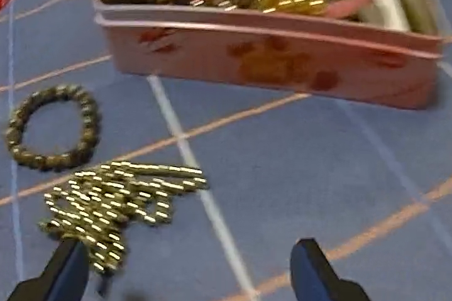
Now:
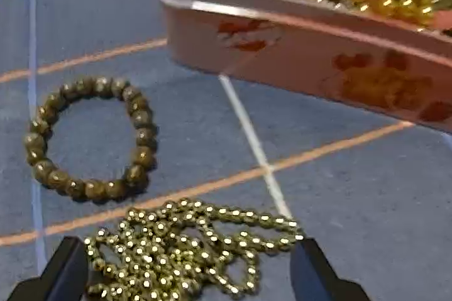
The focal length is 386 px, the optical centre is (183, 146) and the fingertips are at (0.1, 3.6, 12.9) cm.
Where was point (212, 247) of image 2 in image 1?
[136, 192]
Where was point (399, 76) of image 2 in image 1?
[281, 56]
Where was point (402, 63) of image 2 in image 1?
[280, 44]
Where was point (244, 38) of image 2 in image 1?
[159, 43]
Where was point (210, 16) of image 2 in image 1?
[132, 29]
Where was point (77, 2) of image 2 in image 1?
[44, 30]
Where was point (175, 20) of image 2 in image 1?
[110, 36]
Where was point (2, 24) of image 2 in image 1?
out of view
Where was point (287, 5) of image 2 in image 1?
[193, 14]
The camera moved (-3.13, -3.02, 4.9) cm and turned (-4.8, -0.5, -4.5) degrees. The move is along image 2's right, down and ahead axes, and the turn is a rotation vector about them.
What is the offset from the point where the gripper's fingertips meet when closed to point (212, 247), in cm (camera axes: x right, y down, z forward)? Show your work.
In image 1: (136, 192)
Lens distortion: small
With the camera's turn undone = (136, 192) rotated by (4.8, 0.5, 4.5) degrees = (138, 156)
Parallax in y = 156 - 247 = -91 px
Pixels from centre = 156 - 146 = 10 px
Depth = (focal length × move down - pixels from centre × move ahead) / parallax = (386 × (-3.02) - 10 × 4.9) / (-91) = (-1165.72 - 49) / (-91) = -1214.72 / (-91) = 13.3 cm
Right of the camera = (x - centre x) × depth / focal length = (212 - 183) × 13.3 / 386 = 1.0 cm
Down from the camera = (y - centre y) × depth / focal length = (247 - 146) × 13.3 / 386 = 3.5 cm
Offset = (right, down, depth) - fingertips = (1.0, 3.5, 13.3) - (0.1, 3.6, 12.9) = (0.9, -0.1, 0.4) cm
Between the fingers? yes
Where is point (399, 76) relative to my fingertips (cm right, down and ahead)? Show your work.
In image 1: (281, 56)
Lens distortion: too large to triangulate
Estimated depth ≈ 14.0 cm
Right of the camera ≈ 9.0 cm
Down from the camera ≈ -2.9 cm
Offset = (right, down, depth) - fingertips = (9.0, -2.9, 14.0) - (0.1, 3.6, 12.9) = (8.9, -6.5, 1.1) cm
Between the fingers? no
